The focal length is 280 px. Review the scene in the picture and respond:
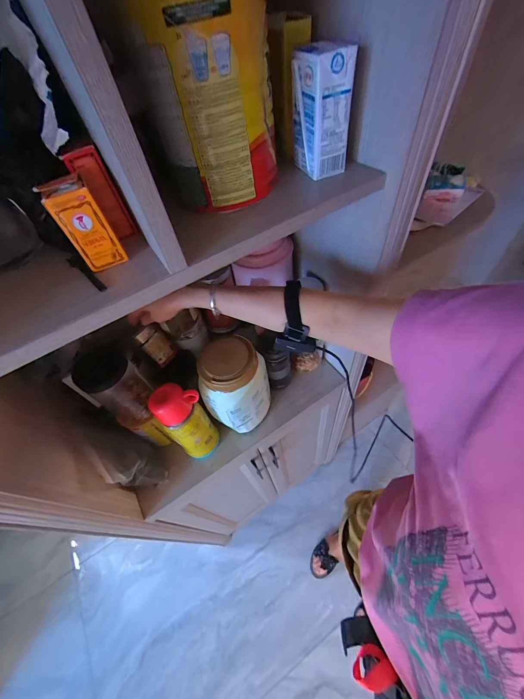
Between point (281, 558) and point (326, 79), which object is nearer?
point (326, 79)

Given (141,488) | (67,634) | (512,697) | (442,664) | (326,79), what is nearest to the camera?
(512,697)

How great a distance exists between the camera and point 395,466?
1.30 m

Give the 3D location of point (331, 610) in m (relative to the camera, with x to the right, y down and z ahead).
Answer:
(0.256, 0.968, 1.033)

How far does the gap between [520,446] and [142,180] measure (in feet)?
1.06

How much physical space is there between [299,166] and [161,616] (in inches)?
59.59

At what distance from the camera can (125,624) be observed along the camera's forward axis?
1.08 metres

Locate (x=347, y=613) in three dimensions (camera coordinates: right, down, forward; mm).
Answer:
(314, 961, 1017)

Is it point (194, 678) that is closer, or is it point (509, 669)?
point (509, 669)

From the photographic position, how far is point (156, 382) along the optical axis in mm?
601

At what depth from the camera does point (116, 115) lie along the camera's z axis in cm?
17.3

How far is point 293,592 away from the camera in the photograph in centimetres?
108.3

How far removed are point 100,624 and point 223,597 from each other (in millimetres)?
490

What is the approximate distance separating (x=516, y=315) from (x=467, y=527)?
6.32 inches

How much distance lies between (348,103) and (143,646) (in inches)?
64.35

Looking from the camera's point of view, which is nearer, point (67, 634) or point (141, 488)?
point (141, 488)

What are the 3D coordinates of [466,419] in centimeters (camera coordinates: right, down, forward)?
(17.1, 5.9, 23.4)

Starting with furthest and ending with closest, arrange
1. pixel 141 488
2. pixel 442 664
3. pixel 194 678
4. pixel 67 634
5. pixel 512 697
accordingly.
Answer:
pixel 67 634
pixel 194 678
pixel 141 488
pixel 442 664
pixel 512 697

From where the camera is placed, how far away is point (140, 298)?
0.27m

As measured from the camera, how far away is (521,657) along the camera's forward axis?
0.548 feet

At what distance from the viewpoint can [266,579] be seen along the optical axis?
1122mm

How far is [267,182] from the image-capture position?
309 mm

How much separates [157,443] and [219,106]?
59.3 centimetres
